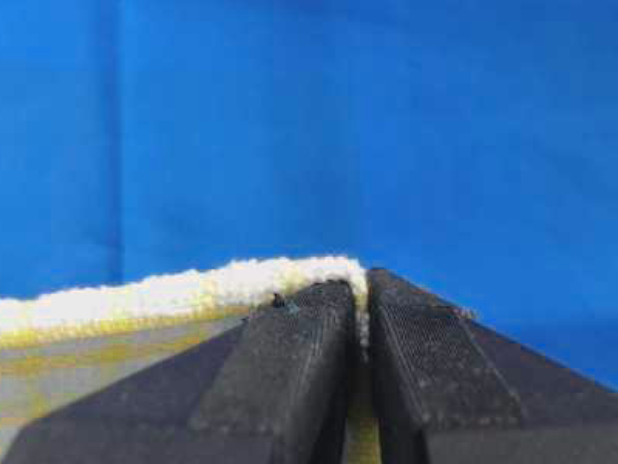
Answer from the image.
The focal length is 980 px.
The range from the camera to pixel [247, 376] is 9.7cm.
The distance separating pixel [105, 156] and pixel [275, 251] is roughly 6.7cm.
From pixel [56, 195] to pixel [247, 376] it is 24.5cm.
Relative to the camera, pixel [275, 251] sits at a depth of 32.3cm.
